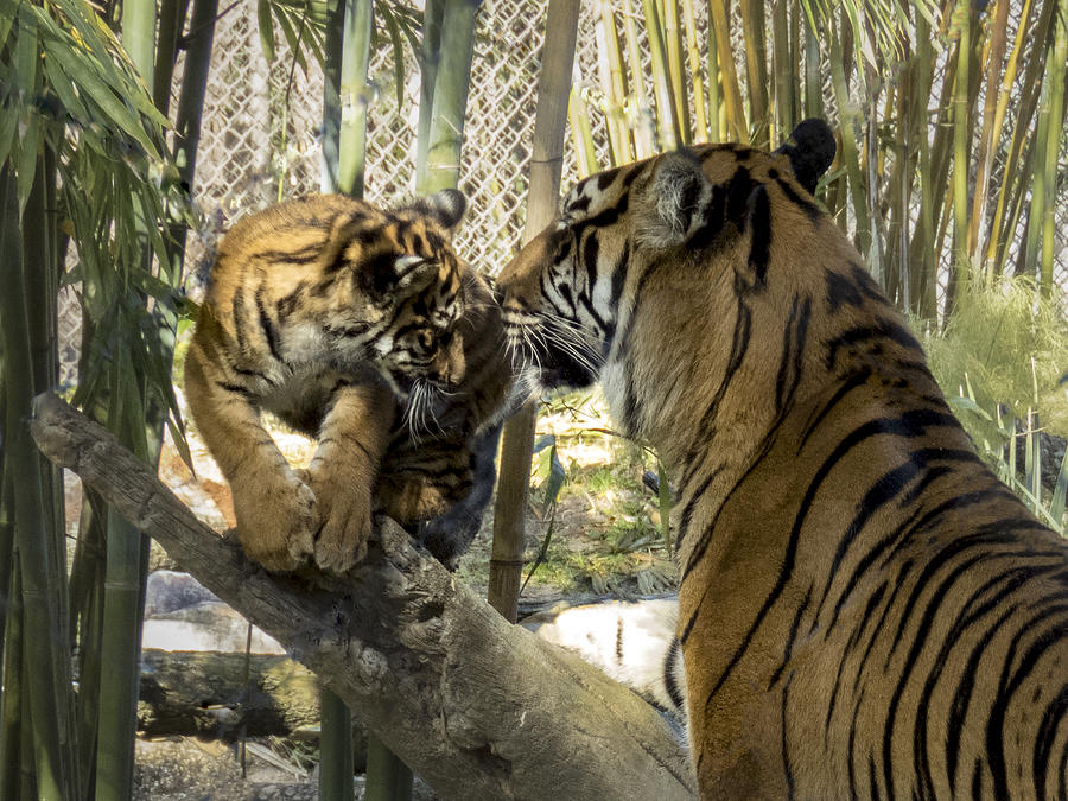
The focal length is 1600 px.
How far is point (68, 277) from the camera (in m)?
1.877
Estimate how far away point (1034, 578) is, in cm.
158.4
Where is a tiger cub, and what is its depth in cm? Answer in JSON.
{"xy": [345, 372], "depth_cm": 188.7}
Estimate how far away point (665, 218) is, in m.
1.763
